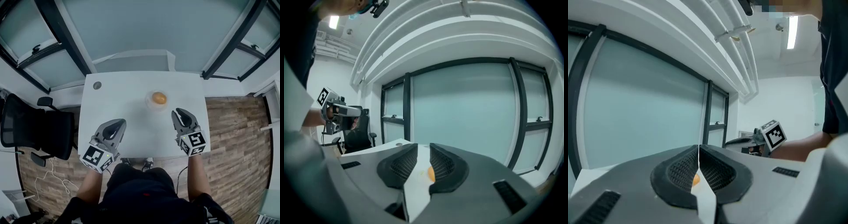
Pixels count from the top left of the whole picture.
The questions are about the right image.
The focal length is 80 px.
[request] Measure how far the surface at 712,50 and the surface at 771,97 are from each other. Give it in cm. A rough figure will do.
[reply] About 270 centimeters, straight-line.
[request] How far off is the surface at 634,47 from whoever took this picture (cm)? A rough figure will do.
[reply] Depth: 51 centimeters.
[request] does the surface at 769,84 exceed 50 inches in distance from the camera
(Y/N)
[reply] Y
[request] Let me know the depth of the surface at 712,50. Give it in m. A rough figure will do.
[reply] 1.00 meters, roughly.
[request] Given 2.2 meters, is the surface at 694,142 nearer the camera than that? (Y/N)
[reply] Y
